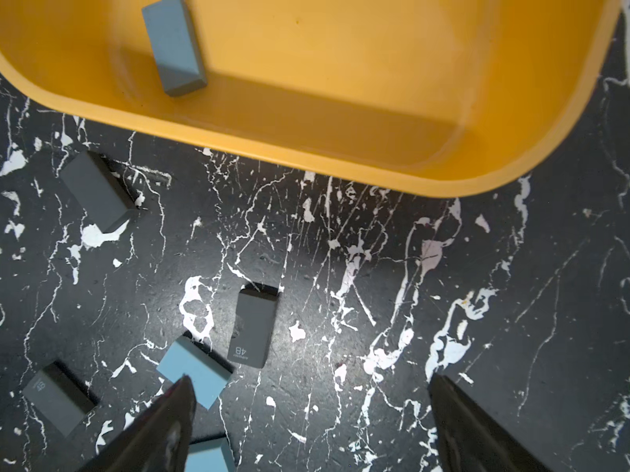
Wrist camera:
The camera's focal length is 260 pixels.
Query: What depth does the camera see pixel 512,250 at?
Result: Estimated at 162 mm.
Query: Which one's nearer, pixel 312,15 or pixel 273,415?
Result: It looks like pixel 312,15 is nearer.
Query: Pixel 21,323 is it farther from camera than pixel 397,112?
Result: yes
